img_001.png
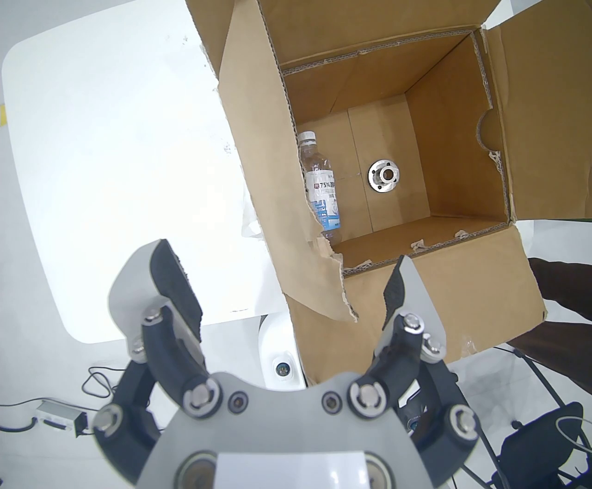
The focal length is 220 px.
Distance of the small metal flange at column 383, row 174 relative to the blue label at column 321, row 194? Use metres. 0.137 metres.
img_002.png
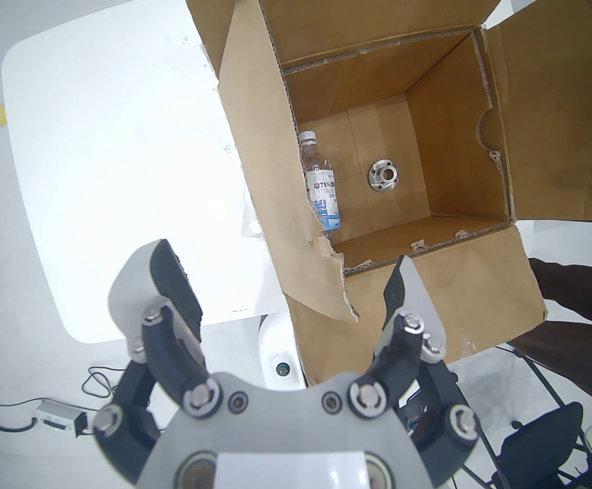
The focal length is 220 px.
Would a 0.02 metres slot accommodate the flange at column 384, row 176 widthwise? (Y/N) N.
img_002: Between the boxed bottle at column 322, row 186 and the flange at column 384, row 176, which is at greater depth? The flange.
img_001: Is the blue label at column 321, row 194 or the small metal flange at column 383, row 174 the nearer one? The blue label.
